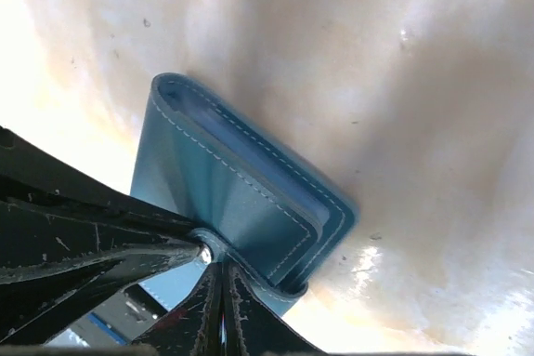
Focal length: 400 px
[INFO] TCP lateral offset to the wallet seen at (219, 174) (centimetres; use signs: + is right): -0.1
[INFO] forward gripper travel left to the wallet seen at (219, 174) (centimetres): 1.3
